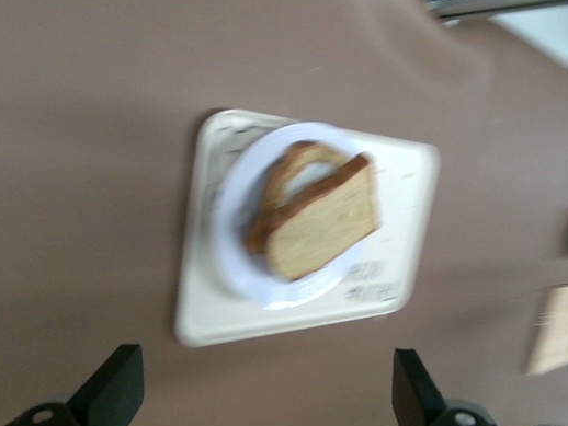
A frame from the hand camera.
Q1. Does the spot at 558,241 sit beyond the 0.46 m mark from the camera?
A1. Yes

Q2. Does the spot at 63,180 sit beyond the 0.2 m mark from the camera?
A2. Yes

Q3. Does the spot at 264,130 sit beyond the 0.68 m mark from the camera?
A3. No

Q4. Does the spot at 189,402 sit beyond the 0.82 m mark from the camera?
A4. No

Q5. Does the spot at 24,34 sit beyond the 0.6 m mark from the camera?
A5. No

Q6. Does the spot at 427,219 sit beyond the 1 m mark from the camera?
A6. No

